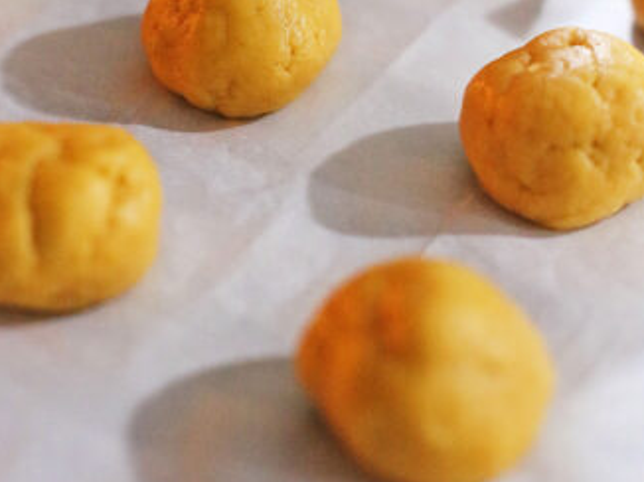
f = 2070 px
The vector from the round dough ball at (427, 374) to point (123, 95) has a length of 0.09 m.
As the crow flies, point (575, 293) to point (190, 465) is 0.06 m.
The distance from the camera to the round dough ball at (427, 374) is 0.28 m.
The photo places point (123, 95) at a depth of 0.34 m.
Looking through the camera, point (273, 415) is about 0.29 m away.
